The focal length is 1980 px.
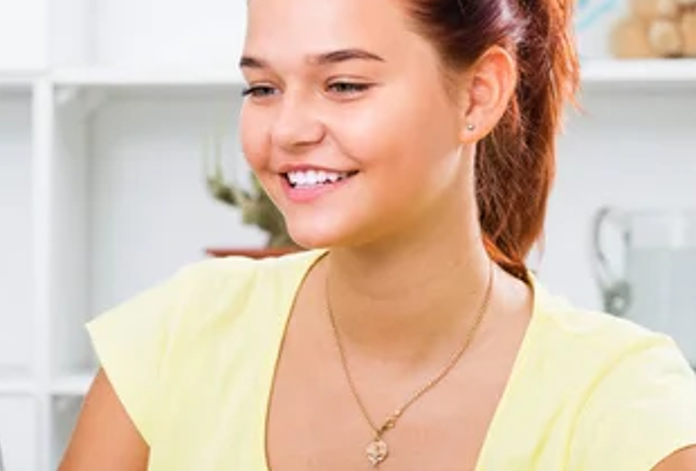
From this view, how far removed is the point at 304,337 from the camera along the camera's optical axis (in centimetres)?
178

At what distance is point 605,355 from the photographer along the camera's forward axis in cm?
167

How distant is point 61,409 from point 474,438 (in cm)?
147

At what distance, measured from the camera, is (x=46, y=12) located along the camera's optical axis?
2.97m

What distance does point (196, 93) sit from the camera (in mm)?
3230

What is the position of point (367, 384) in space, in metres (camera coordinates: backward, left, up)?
(-1.73, -0.02, -0.13)

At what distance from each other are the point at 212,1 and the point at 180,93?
6.5 inches

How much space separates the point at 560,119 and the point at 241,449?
1.49 feet

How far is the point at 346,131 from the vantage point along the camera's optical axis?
1.57 m

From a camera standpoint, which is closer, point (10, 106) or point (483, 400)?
point (483, 400)

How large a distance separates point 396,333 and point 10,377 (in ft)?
4.73

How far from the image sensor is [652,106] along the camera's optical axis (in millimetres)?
3239

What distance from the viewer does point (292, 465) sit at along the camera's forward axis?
1.70 m

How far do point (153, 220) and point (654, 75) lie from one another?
2.87 feet

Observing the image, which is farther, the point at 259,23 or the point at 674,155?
the point at 674,155

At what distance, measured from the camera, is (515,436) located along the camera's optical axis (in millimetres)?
1644

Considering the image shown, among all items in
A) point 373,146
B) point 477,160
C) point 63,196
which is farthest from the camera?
point 63,196

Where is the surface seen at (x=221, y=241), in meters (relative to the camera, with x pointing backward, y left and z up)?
(-3.28, 0.21, -0.01)

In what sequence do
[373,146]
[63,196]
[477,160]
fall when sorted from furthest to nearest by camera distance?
1. [63,196]
2. [477,160]
3. [373,146]

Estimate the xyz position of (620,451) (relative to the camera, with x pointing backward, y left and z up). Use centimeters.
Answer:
(-157, -22, -17)

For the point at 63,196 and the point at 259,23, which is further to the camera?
the point at 63,196

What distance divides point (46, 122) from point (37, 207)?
0.13 m

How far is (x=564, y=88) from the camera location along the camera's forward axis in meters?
1.88
